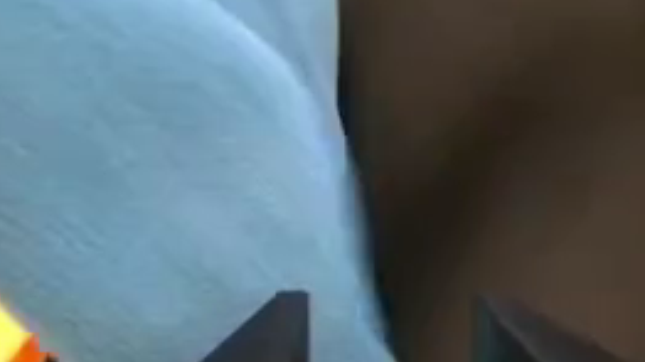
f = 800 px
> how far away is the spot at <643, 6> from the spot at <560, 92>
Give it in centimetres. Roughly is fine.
About 5 centimetres, straight-line.
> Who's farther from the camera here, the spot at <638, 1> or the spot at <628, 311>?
The spot at <638, 1> is further away.
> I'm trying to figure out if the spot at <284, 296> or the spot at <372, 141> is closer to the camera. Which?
The spot at <284, 296>, by the look of it.
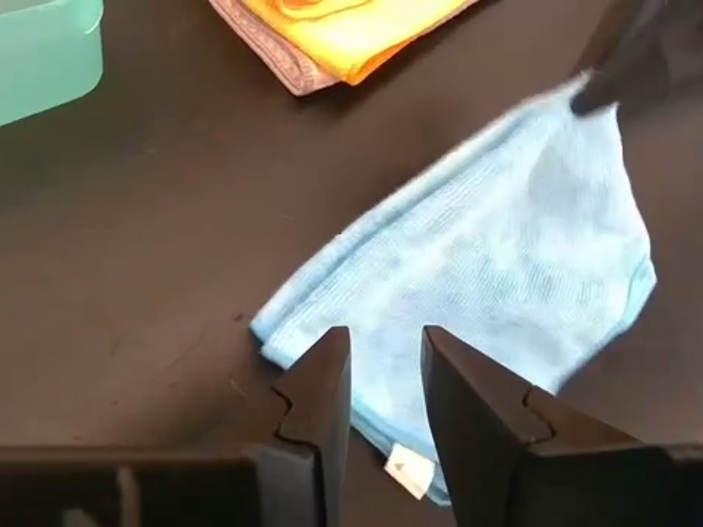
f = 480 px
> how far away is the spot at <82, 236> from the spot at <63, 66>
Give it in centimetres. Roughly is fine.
About 8 centimetres, straight-line.
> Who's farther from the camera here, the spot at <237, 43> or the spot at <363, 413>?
The spot at <237, 43> is further away.
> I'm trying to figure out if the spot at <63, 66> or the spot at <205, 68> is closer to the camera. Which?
The spot at <63, 66>, by the look of it.
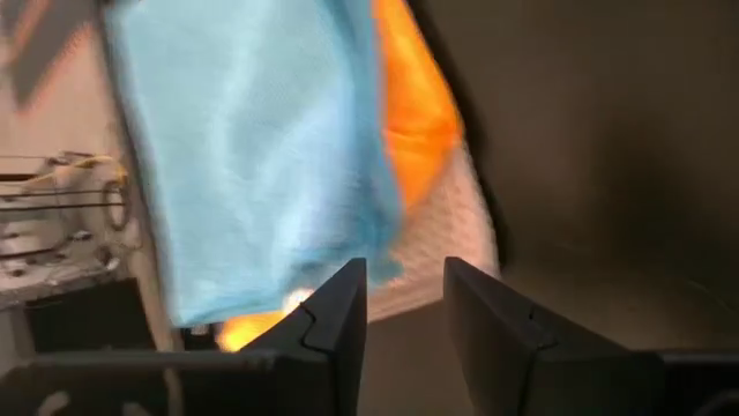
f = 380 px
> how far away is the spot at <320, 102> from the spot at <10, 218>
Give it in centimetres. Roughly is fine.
About 344 centimetres, straight-line.
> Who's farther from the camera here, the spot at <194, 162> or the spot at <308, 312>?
The spot at <194, 162> is further away.
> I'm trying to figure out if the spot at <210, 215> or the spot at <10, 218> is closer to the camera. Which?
The spot at <210, 215>, by the look of it.
